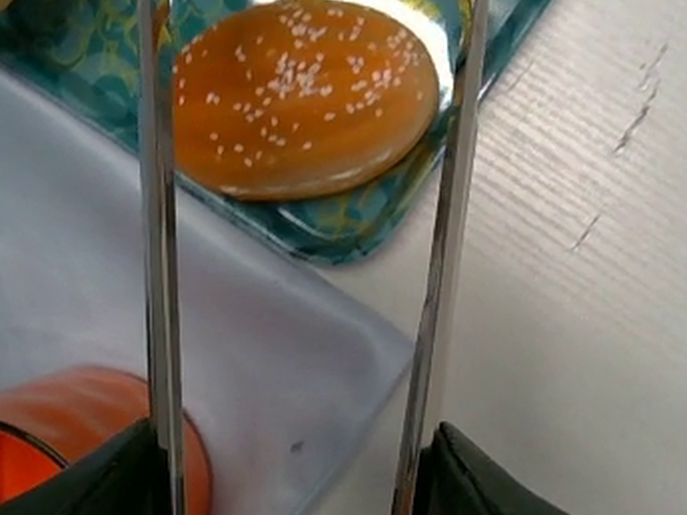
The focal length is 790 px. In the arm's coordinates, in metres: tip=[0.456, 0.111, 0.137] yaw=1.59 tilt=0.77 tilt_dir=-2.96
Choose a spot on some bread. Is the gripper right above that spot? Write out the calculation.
Bread: pixel (304, 96)
Where the gripper would land: (358, 361)
Error right in the image: about -0.011 m
Error up in the image: about 0.075 m
Image right, in the arm's axes = (cos(yaw), sin(yaw)) = (cos(1.59), sin(1.59)) = (-0.019, 1.000)
Image up, in the arm's axes = (-sin(yaw), cos(yaw)) = (-1.000, -0.019)
Move = error right * image right + error up * image up = -0.011 * (-0.019, 1.000) + 0.075 * (-1.000, -0.019) = (-0.075, -0.012) m
Goal = tip + move = (0.456, 0.111) + (-0.075, -0.012) = (0.381, 0.099) m
Length of the move = sqrt((-0.075)^2 + (-0.012)^2) = 0.076 m
Lined up (within 0.02 m)? 0.076 >= 0.02, so no
